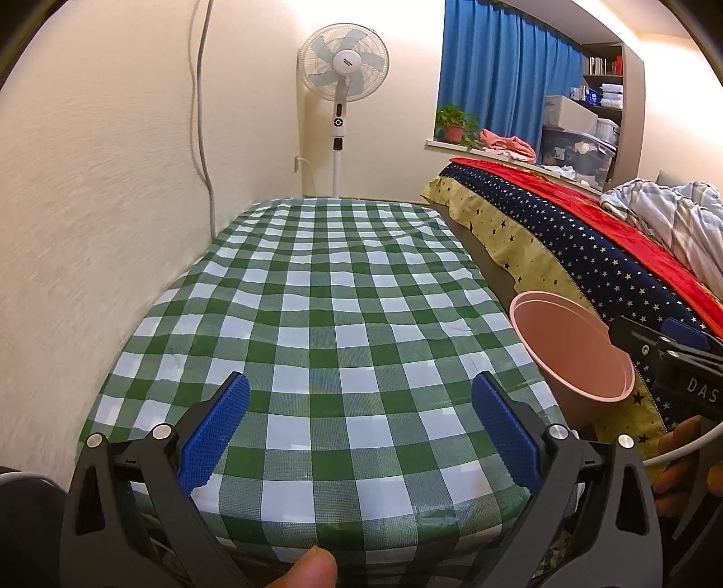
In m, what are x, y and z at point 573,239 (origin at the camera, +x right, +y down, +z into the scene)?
(0.429, -0.114, 0.438)

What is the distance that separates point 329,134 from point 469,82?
4.588 ft

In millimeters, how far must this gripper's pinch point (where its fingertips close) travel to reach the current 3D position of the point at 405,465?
96

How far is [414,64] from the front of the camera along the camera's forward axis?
1.18 metres

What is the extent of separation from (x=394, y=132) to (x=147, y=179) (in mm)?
1509

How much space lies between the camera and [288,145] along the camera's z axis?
105.0 cm

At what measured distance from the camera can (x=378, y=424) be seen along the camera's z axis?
0.650 feet

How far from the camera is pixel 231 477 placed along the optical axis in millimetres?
140

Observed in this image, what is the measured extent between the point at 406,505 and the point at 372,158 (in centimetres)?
166.6

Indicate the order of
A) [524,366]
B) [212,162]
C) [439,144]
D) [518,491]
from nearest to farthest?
[518,491], [524,366], [212,162], [439,144]

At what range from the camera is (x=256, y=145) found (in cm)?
64.1

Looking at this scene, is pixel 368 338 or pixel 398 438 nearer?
pixel 398 438

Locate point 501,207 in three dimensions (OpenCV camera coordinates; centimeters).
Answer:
(40.5, -25.5, 70.5)

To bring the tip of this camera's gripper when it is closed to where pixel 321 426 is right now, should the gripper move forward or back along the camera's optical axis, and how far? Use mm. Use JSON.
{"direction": "forward", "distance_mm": 61}

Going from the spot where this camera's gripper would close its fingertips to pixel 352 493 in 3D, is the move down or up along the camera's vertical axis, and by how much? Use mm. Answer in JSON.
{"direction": "down", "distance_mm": 91}

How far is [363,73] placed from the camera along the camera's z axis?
3.314ft

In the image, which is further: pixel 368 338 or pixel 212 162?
pixel 212 162

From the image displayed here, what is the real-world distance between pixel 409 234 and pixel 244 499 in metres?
0.48

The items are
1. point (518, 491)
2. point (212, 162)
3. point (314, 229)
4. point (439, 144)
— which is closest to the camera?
point (518, 491)

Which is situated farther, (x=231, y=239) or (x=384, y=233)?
(x=384, y=233)

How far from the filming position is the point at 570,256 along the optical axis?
44.5 cm

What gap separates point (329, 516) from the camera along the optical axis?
0.420ft

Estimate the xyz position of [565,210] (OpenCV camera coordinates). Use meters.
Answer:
(0.460, -0.192, 0.482)

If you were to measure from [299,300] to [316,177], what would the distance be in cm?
142.9

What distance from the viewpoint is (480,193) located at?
0.83m

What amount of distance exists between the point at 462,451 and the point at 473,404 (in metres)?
0.10

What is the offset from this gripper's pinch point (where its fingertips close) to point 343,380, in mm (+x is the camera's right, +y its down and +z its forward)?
(-16, 40, 106)
